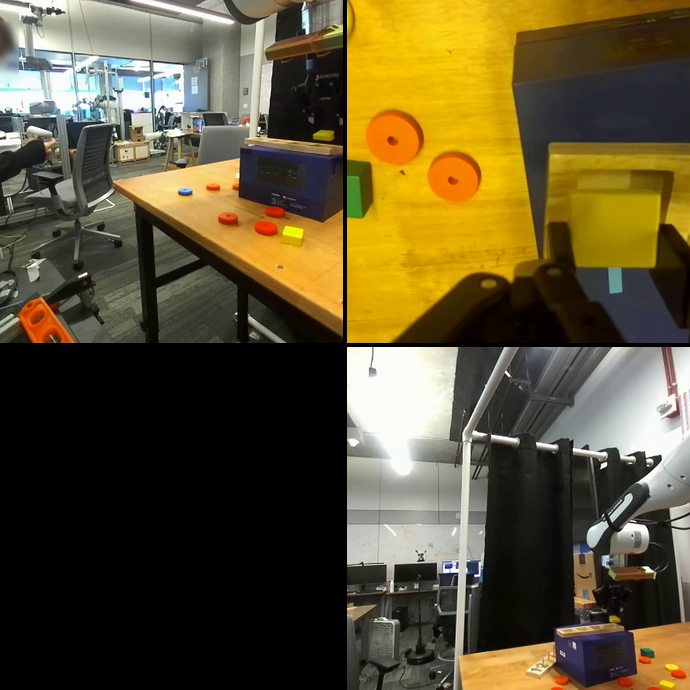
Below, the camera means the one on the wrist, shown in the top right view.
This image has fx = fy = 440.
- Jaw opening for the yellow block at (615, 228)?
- 3.1 cm
